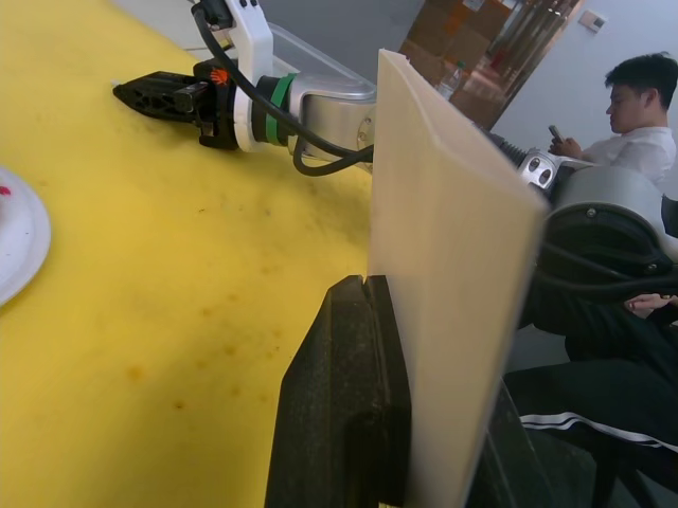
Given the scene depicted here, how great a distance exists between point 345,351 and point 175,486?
0.119 meters

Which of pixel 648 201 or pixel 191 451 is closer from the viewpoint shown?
pixel 191 451

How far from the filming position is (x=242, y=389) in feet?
0.605

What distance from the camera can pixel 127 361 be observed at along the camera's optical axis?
17.0cm

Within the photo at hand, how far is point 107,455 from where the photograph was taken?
14.2 centimetres

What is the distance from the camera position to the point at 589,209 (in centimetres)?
23.3

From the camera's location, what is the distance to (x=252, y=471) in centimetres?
16.1

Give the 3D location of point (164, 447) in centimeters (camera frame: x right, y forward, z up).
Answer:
(-6.5, 15.2, -7.0)

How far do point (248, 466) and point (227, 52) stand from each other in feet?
0.816

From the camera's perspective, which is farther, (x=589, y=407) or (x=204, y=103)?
(x=589, y=407)

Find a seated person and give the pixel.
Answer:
(636, 118)

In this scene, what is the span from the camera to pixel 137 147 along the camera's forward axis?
275mm

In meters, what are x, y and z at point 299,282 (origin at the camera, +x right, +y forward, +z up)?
(-0.025, 0.254, -0.016)

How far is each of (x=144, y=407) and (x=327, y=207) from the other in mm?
209

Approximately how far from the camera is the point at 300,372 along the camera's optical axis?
0.065m

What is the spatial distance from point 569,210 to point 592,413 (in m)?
0.880

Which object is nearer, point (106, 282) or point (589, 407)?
point (106, 282)

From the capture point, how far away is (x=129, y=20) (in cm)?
42.8
